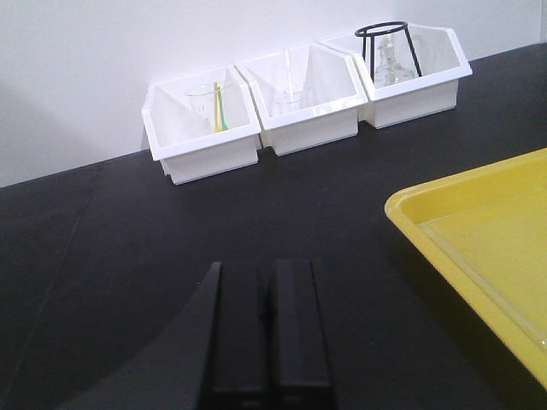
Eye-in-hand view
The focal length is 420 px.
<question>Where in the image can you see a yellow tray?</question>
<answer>(487, 248)</answer>
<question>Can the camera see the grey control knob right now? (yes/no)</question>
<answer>no</answer>
